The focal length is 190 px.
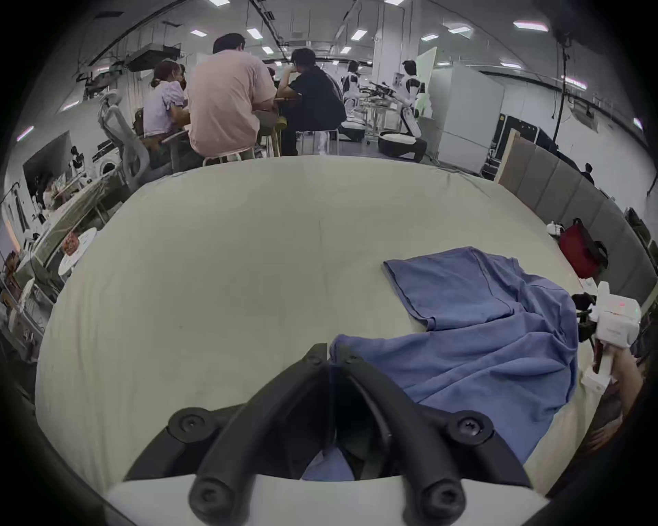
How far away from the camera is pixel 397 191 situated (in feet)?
1.71

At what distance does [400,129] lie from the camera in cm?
269.6

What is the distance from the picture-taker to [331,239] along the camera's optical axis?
0.35 meters

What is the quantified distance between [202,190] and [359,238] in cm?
50.6

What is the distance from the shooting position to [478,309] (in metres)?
0.24

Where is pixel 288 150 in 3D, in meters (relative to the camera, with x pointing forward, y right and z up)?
(1.773, -0.424, 1.166)

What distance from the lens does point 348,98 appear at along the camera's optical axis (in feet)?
8.20

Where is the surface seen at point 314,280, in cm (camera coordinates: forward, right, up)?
(28.2, -2.2, -2.5)

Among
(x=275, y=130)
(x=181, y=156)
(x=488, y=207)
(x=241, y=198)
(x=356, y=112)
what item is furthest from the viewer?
(x=356, y=112)

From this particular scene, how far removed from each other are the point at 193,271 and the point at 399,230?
1.295 feet

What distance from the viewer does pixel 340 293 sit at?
10.55 inches

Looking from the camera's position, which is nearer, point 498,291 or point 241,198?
point 498,291

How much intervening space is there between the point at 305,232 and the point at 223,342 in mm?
236

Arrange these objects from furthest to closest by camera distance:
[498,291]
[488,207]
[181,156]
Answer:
1. [181,156]
2. [488,207]
3. [498,291]

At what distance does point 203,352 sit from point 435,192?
70.4 cm

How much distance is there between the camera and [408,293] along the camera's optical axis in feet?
0.88

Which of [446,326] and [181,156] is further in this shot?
[181,156]

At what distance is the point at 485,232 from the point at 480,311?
314mm

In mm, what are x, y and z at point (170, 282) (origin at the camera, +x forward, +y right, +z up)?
(260, -271, -32)

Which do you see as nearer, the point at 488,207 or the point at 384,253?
the point at 384,253

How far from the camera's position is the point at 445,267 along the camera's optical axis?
12.20 inches

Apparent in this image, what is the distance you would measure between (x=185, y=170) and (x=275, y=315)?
1474 millimetres

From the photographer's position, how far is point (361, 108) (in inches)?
113.99
